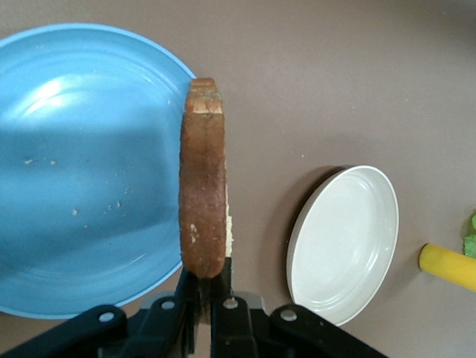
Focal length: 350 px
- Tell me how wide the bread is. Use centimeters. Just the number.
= 2
